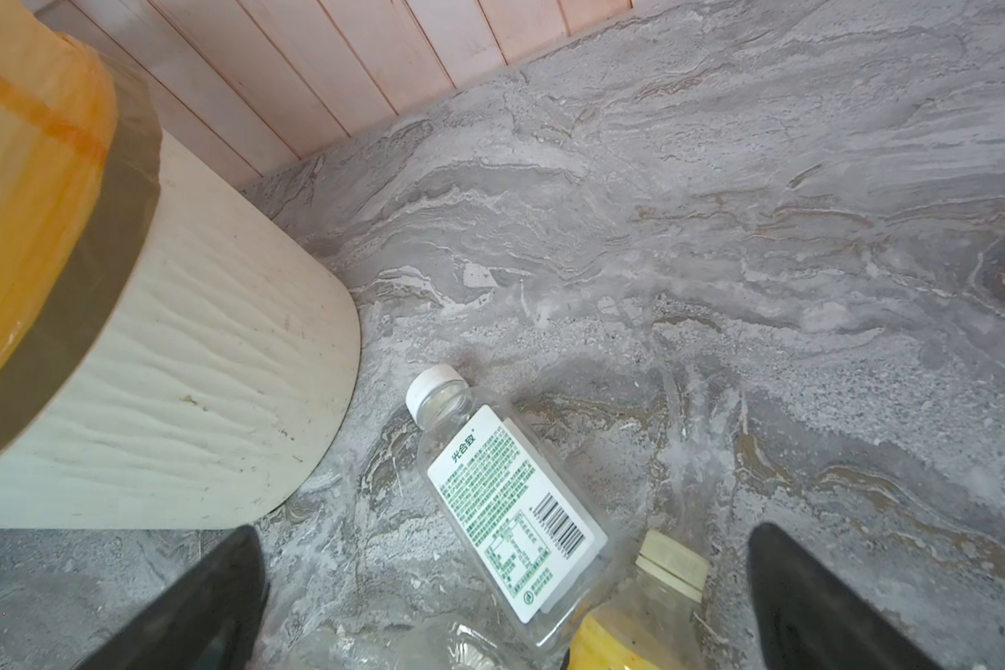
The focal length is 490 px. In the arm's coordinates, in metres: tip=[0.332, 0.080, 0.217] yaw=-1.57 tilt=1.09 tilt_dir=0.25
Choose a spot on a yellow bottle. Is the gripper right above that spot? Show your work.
Yellow bottle: pixel (639, 666)
Where the gripper would land: (651, 580)
Gap right in the picture ≈ -0.006 m
Gap up in the picture ≈ -0.028 m
Picture right, in the arm's axes = (cos(yaw), sin(yaw)) = (cos(-1.57), sin(-1.57)) = (0.001, -1.000)
Picture up, in the arm's axes = (-sin(yaw), cos(yaw)) = (1.000, 0.001)
Move = gap right × picture right + gap up × picture up = -0.006 × (0.001, -1.000) + (-0.028) × (1.000, 0.001) = (-0.028, 0.006) m
Goal = tip + move = (0.332, 0.080) + (-0.028, 0.006) = (0.304, 0.086) m
Length of the move = √((-0.028)² + 0.006²) = 0.029 m
Lined up (within 0.02 m)? 0.029 ≥ 0.02, so no
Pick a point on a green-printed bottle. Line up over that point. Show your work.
Green-printed bottle: pixel (512, 509)
Where the gripper would land: (651, 580)
Gap right in the picture ≈ -0.067 m
Gap up in the picture ≈ 0.032 m
Picture right, in the arm's axes = (cos(yaw), sin(yaw)) = (cos(-1.57), sin(-1.57)) = (0.001, -1.000)
Picture up, in the arm's axes = (-sin(yaw), cos(yaw)) = (1.000, 0.001)
Move = gap right × picture right + gap up × picture up = -0.067 × (0.001, -1.000) + 0.032 × (1.000, 0.001) = (0.032, 0.067) m
Goal = tip + move = (0.332, 0.080) + (0.032, 0.067) = (0.364, 0.147) m
Length of the move = √(0.032² + 0.067²) = 0.074 m
Lined up before moving (within 0.02 m)? 0.074 ≥ 0.02, so no
